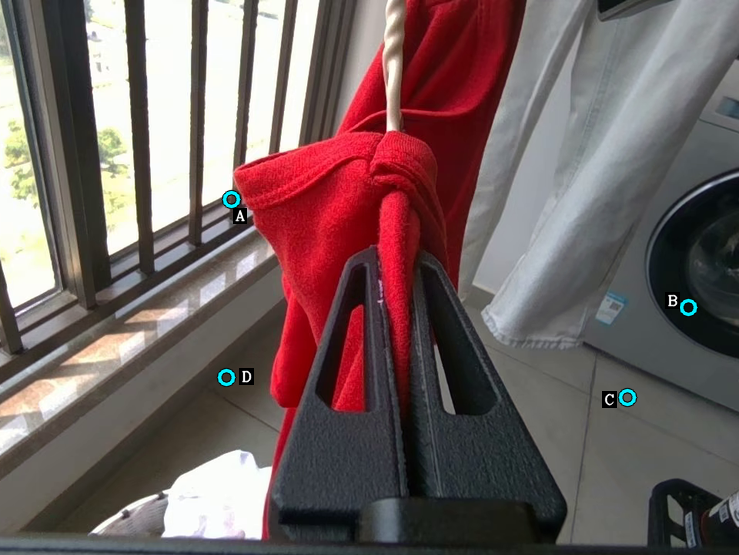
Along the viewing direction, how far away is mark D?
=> 1.20 m, roughly.
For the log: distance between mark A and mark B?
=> Close to 1.16 m.
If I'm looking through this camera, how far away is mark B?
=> Roughly 1.30 m.
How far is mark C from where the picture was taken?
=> Roughly 1.42 m from the viewpoint.
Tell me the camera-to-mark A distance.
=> It's 1.09 m away.
